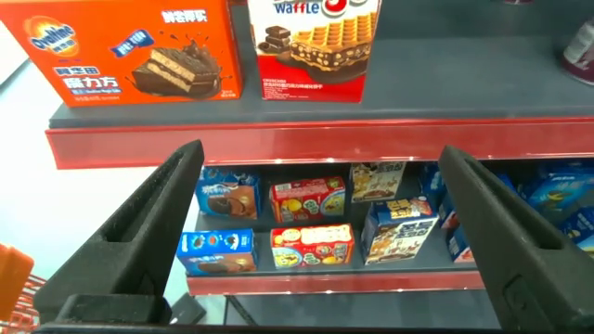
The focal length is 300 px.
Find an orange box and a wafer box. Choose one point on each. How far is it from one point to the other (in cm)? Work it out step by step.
Orange box: pixel (121, 51), depth ≈ 26.2 cm
Wafer box: pixel (312, 33), depth ≈ 24.6 cm
Gap across the image ≈ 16.7 cm
Depth gap = 26.2 − 24.6 = 1.6 cm
Straight-line distance = √(gap across the image² + depth gap²) = √(16.7² + 1.6²) = 16.8 cm
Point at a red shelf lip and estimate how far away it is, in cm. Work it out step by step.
Pixel: (494, 138)
Edges: (320, 121), (320, 161)
Size in the image = 161 − 121 = 40 px
Actual size ≈ 3.9 cm
Depth = focal length × actual size ÷ size in the image = 300 × 3.9 ÷ 40 = 29.2 cm
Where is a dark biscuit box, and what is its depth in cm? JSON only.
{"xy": [215, 251], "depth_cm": 54.4}
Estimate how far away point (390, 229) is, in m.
0.522
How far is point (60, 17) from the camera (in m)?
0.237
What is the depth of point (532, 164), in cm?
61.3
